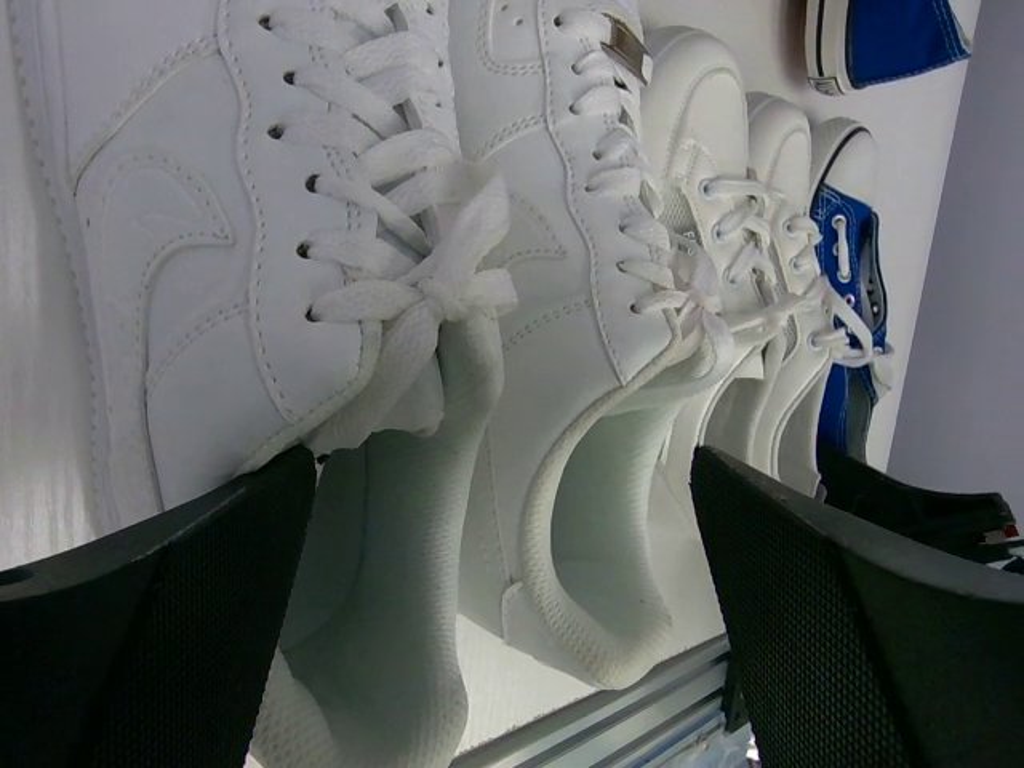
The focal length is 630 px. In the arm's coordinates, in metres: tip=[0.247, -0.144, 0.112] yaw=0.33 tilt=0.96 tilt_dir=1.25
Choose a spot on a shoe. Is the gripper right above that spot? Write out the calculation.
Shoe: pixel (861, 44)
Where the gripper would land: (474, 456)
Gap right in the picture ≈ 0.314 m
Gap up in the picture ≈ 0.181 m
Picture right, in the arm's axes = (cos(yaw), sin(yaw)) = (cos(0.33), sin(0.33)) = (0.946, 0.324)
Picture up, in the arm's axes = (-sin(yaw), cos(yaw)) = (-0.324, 0.946)
Move = gap right × picture right + gap up × picture up = 0.314 × (0.946, 0.324) + 0.181 × (-0.324, 0.946) = (0.238, 0.273) m
Target = tip + move = (0.247, -0.144) + (0.238, 0.273) = (0.485, 0.129) m
Length of the move = √(0.238² + 0.273²) = 0.362 m
Lined up (within 0.02 m)? 0.362 ≥ 0.02, so no
